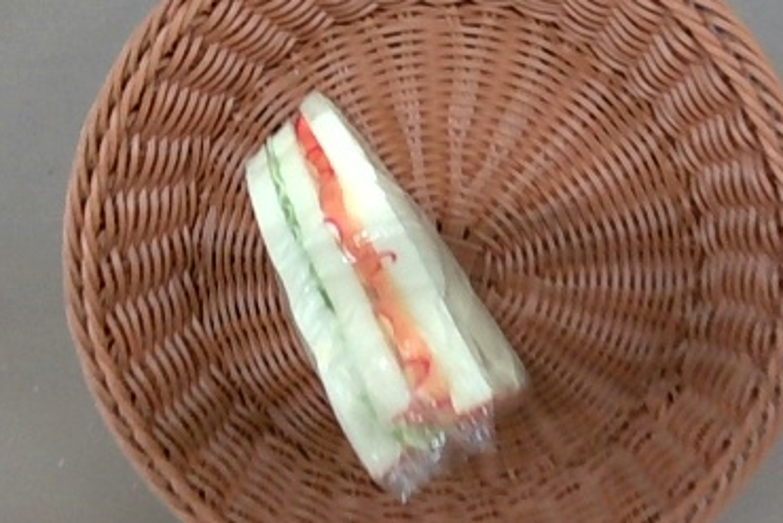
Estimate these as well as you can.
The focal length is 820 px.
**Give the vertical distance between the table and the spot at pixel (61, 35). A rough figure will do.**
~0 inches

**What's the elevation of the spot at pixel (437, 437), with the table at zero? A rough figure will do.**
~5 inches

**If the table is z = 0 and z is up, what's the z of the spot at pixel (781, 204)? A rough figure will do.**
~2 inches

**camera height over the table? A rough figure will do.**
~14 inches

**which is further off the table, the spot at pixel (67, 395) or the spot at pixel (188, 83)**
the spot at pixel (188, 83)

